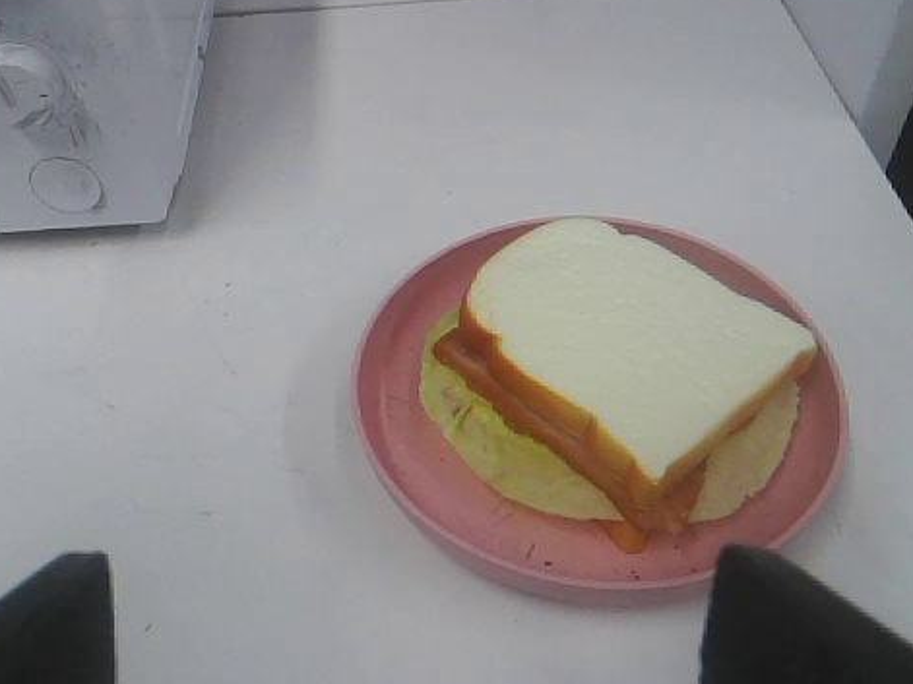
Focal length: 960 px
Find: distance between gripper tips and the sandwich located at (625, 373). 28.5 cm.
